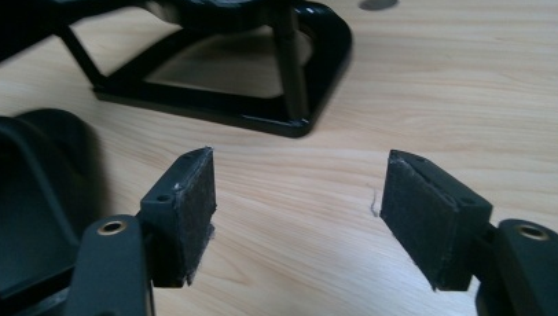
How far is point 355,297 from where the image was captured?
14.5 cm

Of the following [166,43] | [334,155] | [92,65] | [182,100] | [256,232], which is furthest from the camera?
[166,43]

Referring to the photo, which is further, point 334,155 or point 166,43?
point 166,43

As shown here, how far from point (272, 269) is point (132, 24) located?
1.694 feet

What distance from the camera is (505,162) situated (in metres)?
0.185

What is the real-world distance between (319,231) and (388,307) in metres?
0.052

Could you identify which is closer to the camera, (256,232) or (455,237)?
(455,237)

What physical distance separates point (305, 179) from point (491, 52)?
0.703ft

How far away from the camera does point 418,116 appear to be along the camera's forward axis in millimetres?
228

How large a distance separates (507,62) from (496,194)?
0.150 m

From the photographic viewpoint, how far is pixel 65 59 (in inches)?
17.48

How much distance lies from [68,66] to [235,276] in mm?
432

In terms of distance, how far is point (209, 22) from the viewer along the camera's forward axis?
0.573 feet

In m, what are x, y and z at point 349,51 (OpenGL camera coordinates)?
(0.068, 0.103, -0.290)

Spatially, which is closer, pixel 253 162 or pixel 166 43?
pixel 253 162

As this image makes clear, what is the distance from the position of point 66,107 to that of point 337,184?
32.5cm

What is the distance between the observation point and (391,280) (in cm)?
14.8

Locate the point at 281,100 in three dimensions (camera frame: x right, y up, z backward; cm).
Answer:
(0.2, 4.7, -24.7)

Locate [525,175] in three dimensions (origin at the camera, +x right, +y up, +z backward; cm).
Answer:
(14.5, -1.0, -17.7)

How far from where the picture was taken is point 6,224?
203mm

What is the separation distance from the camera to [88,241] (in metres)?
0.062

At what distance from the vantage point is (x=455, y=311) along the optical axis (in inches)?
5.30

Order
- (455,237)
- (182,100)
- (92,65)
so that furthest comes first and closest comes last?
(92,65)
(182,100)
(455,237)
